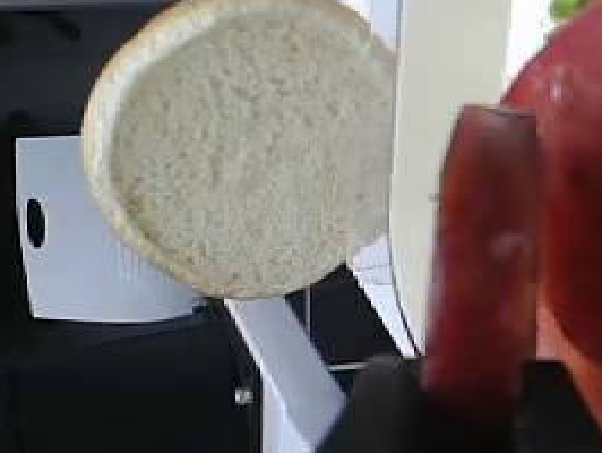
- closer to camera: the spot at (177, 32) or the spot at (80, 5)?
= spot at (177, 32)
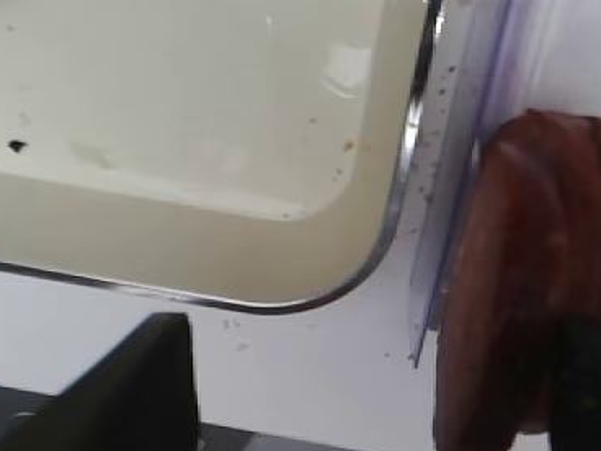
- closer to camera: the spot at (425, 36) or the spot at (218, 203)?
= spot at (425, 36)
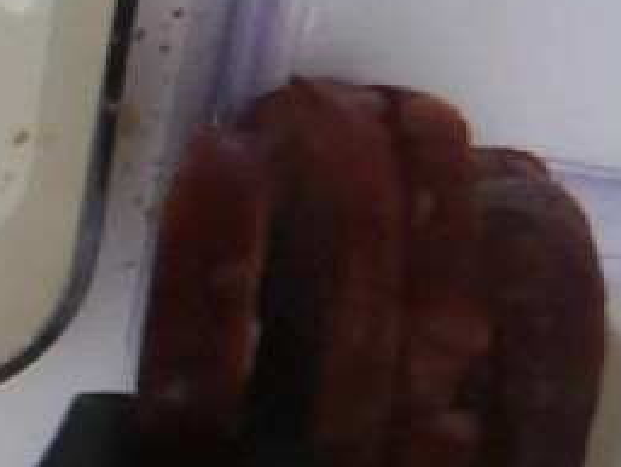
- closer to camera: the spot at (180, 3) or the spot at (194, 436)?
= spot at (194, 436)
